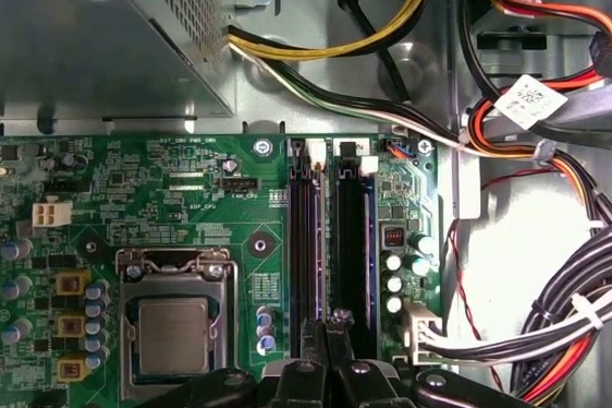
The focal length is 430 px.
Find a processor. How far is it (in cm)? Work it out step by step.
Pixel: (171, 334)
Opposite edges: (174, 298), (174, 376)
Span in the image = 376 - 298 = 78 px
True span ≈ 3.4 cm
Distance = focal length · true span / span in the image = 430 · 3.4 / 78 = 18.7 cm
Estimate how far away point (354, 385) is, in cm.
9.4
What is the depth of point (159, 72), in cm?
11.8
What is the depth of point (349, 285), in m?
0.185
